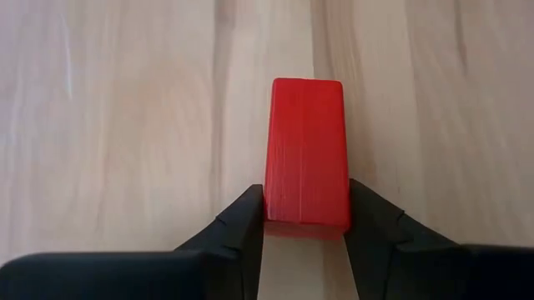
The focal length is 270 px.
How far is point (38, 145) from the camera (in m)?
0.120
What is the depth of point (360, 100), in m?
0.122
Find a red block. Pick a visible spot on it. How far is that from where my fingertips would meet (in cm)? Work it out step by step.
Where the fingertips would meet: pixel (294, 200), depth ≈ 11.0 cm
Red block: pixel (306, 172), depth ≈ 8.9 cm
Ahead = object depth − fingertip depth = 8.9 − 11.0 = -2.1 cm
Right of the fingertips ≈ 0.2 cm
Down from the fingertips ≈ -1.3 cm
Total distance = √(ahead² + right² + down²) = √((-2.1)² + 0.2² + (-1.3)²) = 2.5 cm
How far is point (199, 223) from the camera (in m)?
0.113
